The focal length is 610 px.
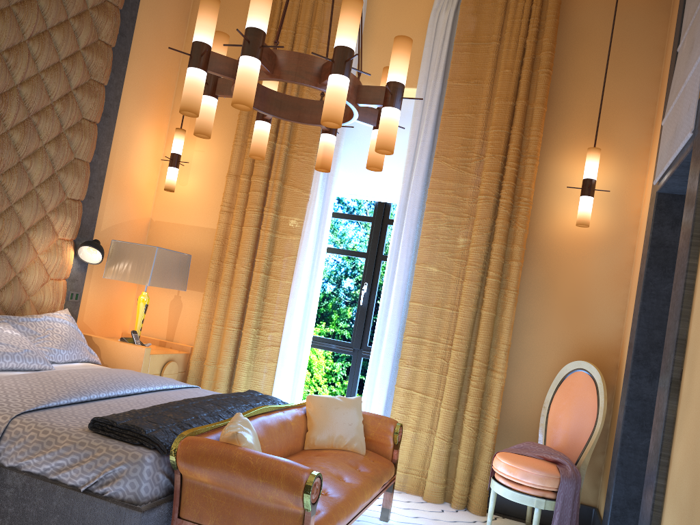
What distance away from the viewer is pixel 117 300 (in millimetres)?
5092

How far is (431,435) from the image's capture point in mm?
4284

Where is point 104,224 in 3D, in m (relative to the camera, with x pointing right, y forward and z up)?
(-1.94, 4.81, 0.40)

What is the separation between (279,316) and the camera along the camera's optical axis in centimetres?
472

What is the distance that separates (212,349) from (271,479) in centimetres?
265

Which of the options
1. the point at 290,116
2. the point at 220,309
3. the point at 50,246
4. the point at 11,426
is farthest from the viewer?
the point at 220,309

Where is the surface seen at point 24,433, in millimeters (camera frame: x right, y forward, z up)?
(-1351, 2518, -656)

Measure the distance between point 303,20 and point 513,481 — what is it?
148 inches

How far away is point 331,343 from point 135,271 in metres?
1.63

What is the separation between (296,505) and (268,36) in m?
3.96

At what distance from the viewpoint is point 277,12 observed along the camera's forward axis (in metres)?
4.95

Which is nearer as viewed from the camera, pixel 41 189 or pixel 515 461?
pixel 515 461

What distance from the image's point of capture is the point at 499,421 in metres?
4.29

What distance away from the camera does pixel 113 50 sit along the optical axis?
4552 millimetres

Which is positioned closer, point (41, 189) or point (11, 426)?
point (11, 426)

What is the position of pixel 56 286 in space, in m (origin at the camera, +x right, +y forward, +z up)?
(-2.09, 4.31, -0.08)

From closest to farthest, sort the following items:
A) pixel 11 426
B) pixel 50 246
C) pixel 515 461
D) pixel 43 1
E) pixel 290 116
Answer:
pixel 11 426
pixel 290 116
pixel 515 461
pixel 43 1
pixel 50 246

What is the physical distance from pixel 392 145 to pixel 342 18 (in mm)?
570

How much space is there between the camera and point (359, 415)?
141 inches

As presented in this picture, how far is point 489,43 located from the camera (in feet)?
14.5

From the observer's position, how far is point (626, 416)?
3321 mm

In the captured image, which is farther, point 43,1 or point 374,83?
point 374,83

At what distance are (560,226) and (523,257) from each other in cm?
39
